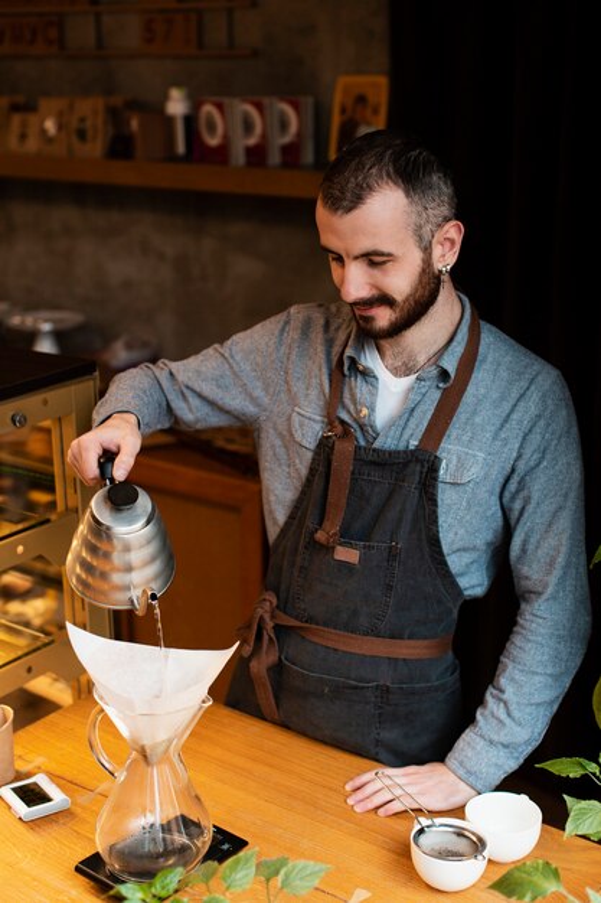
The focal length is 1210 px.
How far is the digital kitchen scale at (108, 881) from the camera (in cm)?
150.3
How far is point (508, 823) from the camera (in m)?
1.579
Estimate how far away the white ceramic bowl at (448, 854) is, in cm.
145.2
